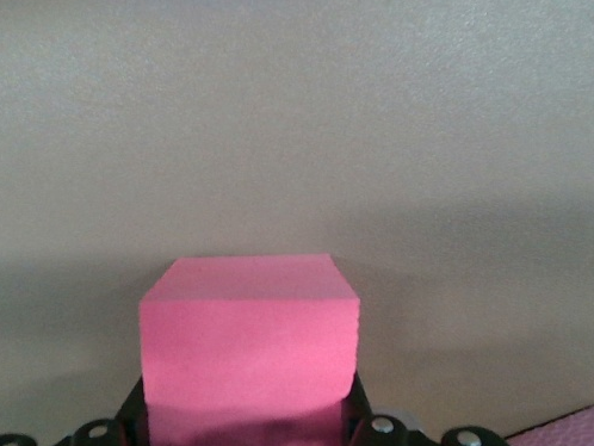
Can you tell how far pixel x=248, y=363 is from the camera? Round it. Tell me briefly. The depth is 12cm.
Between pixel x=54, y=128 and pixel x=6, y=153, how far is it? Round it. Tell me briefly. It's about 2cm.
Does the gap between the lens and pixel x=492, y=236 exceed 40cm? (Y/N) N
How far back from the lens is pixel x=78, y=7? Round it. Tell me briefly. Estimated at 17cm.
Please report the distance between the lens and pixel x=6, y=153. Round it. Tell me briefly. Somewhere near 18cm.
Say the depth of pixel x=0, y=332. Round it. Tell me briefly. Its depth is about 19cm.
